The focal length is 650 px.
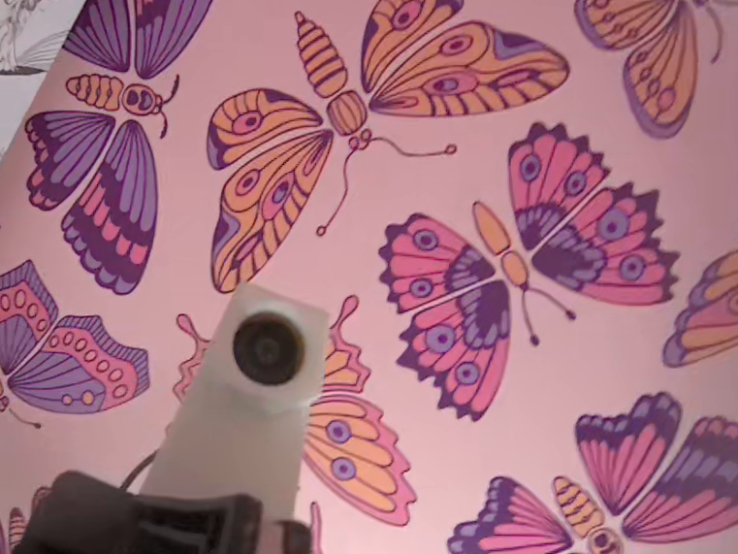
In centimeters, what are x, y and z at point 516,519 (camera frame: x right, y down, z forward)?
(11.8, 20.1, 64.4)

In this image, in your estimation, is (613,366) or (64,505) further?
(613,366)

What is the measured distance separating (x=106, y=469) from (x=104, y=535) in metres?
0.466

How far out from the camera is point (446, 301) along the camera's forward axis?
626mm

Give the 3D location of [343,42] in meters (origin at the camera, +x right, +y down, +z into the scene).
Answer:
(-0.028, -0.190, 0.601)

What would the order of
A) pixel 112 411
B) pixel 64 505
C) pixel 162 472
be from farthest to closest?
pixel 112 411 > pixel 162 472 > pixel 64 505

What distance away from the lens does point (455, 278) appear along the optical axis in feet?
2.054

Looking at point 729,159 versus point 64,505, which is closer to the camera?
point 64,505

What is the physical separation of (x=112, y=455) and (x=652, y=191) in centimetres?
50.9

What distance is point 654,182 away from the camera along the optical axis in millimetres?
652

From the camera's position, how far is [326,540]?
24.20 inches

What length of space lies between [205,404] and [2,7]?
34.4cm

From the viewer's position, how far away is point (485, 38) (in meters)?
0.623

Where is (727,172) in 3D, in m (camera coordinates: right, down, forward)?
(0.267, -0.076, 0.661)

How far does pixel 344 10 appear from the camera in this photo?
0.600m

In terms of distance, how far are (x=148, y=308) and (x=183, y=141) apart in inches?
5.77

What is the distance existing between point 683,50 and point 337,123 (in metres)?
0.273

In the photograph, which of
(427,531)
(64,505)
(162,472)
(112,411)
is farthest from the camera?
(427,531)

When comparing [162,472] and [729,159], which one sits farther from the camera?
[729,159]

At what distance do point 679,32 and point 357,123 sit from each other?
256mm

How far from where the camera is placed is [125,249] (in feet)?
1.876

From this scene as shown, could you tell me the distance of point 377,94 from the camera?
0.608 metres

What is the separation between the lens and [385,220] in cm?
61.3
